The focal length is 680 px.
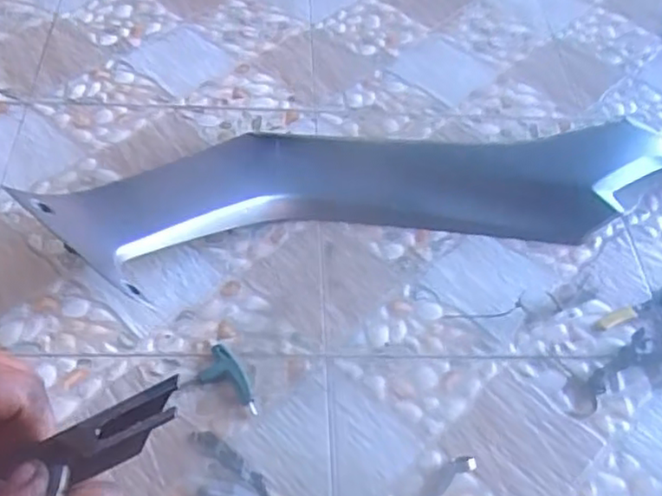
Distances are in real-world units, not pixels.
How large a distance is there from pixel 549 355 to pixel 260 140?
0.44 metres

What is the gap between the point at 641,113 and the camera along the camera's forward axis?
1.05m

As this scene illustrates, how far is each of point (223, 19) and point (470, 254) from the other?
543 mm

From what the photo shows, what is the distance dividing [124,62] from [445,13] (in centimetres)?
53.7

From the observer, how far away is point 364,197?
2.804 ft

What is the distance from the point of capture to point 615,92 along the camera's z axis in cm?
107.1

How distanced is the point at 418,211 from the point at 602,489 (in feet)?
1.24

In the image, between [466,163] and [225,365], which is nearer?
[225,365]

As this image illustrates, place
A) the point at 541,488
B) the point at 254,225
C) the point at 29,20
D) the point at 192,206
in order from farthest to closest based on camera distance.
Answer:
the point at 29,20
the point at 254,225
the point at 192,206
the point at 541,488

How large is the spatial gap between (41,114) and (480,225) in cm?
60.7

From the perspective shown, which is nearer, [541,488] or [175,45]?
[541,488]

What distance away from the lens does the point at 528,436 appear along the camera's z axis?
2.298 ft

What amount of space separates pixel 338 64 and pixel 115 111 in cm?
33.5

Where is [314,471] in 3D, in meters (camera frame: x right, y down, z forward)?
(-0.017, 0.220, 0.660)

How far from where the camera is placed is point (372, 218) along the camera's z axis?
2.793 feet

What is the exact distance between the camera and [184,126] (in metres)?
0.94

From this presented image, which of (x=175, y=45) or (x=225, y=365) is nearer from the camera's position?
(x=225, y=365)

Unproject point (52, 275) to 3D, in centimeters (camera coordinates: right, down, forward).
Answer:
(-32.2, 3.2, 77.9)

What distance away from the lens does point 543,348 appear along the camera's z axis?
77.4 centimetres

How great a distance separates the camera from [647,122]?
3.409 ft

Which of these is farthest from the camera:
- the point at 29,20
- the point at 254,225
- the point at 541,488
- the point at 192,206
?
the point at 29,20

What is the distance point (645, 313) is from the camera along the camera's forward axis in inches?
31.72

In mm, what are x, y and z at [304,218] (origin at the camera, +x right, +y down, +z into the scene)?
(-33, -36, 845)
